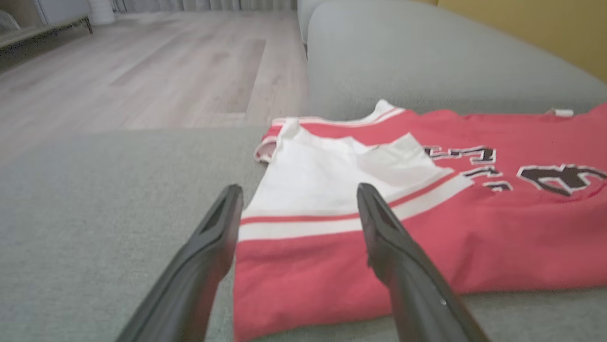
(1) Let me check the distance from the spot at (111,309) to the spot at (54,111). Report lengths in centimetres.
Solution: 140.6 cm
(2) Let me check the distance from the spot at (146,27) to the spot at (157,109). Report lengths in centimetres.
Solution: 174.6 cm
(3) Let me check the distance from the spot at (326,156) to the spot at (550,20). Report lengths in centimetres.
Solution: 88.9 cm
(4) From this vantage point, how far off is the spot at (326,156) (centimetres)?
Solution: 21.9 cm
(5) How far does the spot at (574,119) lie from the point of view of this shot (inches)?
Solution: 13.1 in
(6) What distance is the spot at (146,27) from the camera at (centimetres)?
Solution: 239.8 cm
